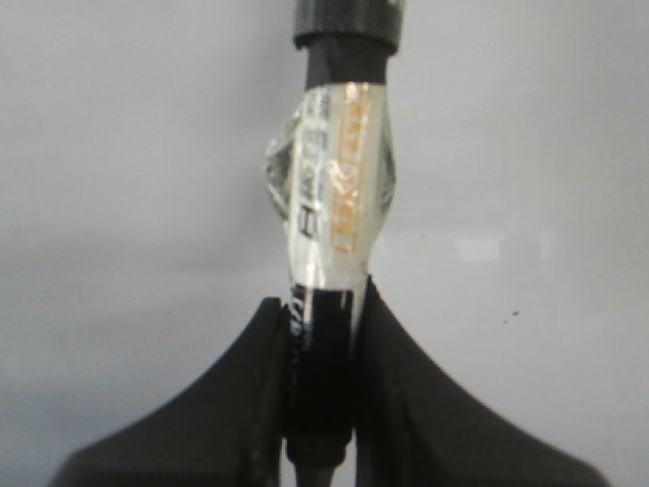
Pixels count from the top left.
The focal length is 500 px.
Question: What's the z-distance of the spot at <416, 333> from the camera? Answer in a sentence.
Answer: The camera's distance to the spot at <416, 333> comes out to 24.9 cm.

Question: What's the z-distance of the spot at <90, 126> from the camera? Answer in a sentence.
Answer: The camera's distance to the spot at <90, 126> comes out to 20.2 cm.

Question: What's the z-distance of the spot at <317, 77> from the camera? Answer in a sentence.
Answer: The camera's distance to the spot at <317, 77> comes out to 9.2 cm.

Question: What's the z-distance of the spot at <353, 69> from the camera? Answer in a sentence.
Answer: The camera's distance to the spot at <353, 69> comes out to 9.0 cm.

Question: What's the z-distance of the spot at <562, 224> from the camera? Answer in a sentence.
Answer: The camera's distance to the spot at <562, 224> comes out to 22.8 cm.

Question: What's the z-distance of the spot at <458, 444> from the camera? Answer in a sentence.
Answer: The camera's distance to the spot at <458, 444> comes out to 6.8 cm.

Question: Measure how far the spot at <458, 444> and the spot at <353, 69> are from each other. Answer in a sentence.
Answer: The straight-line distance between the spot at <458, 444> and the spot at <353, 69> is 6.3 cm.

